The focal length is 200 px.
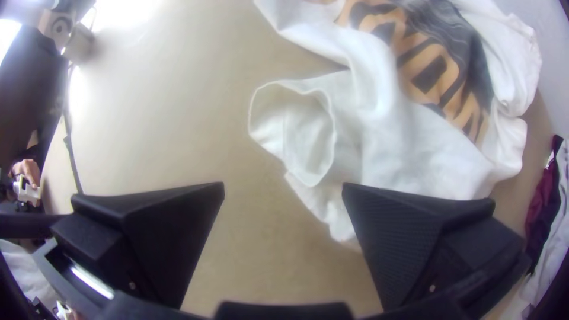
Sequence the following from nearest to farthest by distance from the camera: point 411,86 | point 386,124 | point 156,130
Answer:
point 386,124, point 411,86, point 156,130

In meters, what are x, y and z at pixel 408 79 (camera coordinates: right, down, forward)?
(0.109, -0.050, 0.152)

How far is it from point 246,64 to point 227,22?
0.068 m

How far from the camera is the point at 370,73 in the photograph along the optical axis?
0.455 feet

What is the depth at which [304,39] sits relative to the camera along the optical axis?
0.170m

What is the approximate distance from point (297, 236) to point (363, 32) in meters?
0.177

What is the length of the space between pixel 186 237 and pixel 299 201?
0.329 feet

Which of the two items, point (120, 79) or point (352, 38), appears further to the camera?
point (120, 79)

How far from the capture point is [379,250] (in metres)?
0.070

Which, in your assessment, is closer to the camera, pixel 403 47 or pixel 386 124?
pixel 386 124

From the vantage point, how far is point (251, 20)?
0.642 feet

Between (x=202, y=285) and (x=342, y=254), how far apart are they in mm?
134

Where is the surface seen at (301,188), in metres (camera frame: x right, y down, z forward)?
(0.012, 0.039, 0.147)

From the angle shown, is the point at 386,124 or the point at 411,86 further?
the point at 411,86

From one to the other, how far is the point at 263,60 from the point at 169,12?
0.590ft

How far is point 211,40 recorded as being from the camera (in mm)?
195

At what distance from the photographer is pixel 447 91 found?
148 mm

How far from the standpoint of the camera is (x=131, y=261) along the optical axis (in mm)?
38

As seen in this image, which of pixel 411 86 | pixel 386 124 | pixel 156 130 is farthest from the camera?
pixel 156 130

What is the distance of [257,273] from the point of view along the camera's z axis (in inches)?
5.68

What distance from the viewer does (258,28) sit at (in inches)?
7.57

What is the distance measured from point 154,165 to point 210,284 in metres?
0.127

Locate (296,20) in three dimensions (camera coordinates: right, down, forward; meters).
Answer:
(0.012, -0.121, 0.188)
